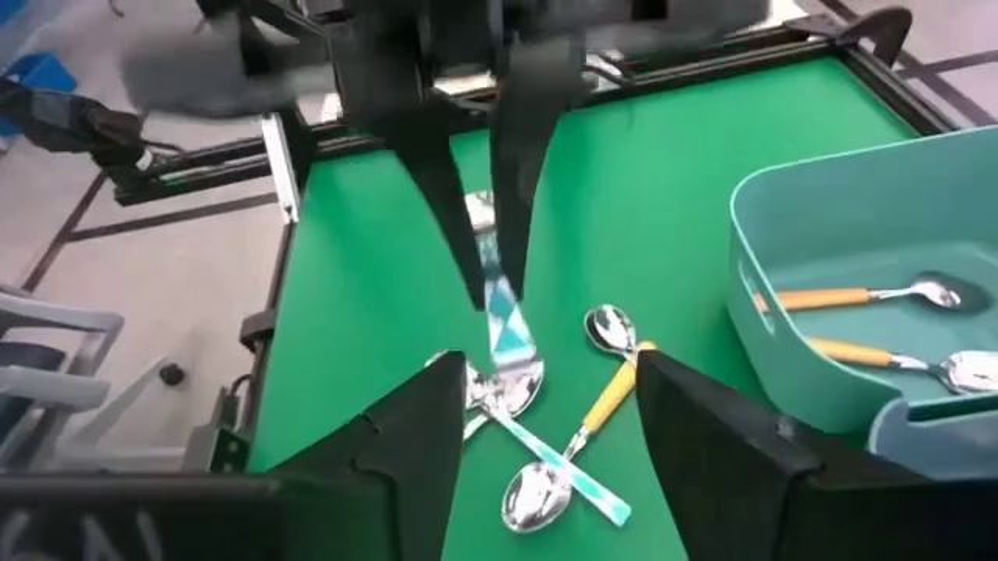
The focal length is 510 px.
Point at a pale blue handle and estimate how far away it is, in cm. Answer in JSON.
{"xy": [612, 505], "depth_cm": 35.7}
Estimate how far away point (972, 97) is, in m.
1.762
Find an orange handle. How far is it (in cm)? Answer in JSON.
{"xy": [861, 356], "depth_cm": 39.1}
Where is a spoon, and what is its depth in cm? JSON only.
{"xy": [964, 373], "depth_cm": 36.3}
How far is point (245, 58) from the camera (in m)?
0.143
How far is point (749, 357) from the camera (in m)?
0.405
